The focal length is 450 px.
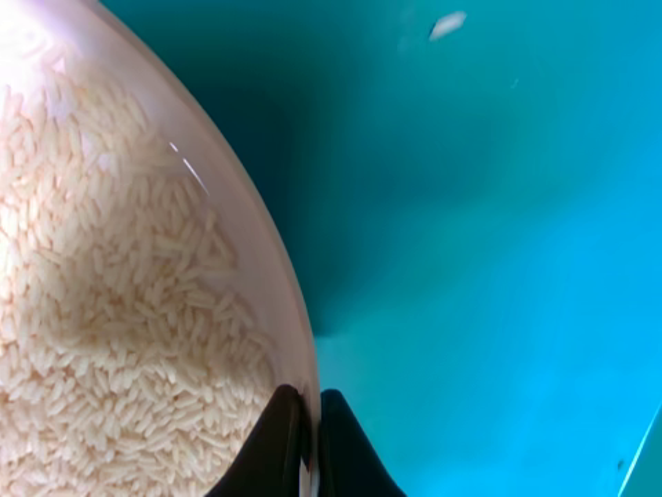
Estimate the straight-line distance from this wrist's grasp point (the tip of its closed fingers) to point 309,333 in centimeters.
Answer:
1.6

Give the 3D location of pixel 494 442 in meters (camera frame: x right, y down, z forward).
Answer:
(0.046, 0.055, 0.128)

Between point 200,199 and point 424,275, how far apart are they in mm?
54

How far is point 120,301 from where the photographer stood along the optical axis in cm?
9.6

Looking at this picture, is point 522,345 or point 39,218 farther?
point 522,345

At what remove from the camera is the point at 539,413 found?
0.410ft

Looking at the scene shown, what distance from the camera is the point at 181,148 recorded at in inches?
3.48

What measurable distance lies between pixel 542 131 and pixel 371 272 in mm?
48

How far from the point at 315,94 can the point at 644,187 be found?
0.077 meters

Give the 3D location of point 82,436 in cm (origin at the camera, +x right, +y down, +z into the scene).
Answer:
(-5.9, 4.5, 10.2)

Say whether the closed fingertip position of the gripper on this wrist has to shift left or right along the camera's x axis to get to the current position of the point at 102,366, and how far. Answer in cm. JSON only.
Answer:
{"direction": "left", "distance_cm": 4.6}

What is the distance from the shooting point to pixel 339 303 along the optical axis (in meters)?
0.109

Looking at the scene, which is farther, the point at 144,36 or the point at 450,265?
the point at 450,265

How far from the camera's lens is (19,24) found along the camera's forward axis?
0.263 feet

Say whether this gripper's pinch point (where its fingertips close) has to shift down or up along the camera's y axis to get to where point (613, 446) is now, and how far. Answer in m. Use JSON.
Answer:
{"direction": "down", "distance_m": 0.023}

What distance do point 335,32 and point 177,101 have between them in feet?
0.112

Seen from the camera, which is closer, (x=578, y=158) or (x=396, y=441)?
(x=578, y=158)

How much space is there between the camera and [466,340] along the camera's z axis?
0.378 ft

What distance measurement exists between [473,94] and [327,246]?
45 mm

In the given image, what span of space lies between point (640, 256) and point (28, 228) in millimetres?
139

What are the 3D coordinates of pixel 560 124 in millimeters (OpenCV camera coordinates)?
(49, -26, 98)

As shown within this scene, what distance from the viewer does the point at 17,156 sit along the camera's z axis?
3.41 inches

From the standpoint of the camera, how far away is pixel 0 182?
0.088 meters

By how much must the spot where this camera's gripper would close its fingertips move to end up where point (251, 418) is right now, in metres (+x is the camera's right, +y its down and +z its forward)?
(-0.013, 0.006, 0.009)

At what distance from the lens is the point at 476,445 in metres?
0.128
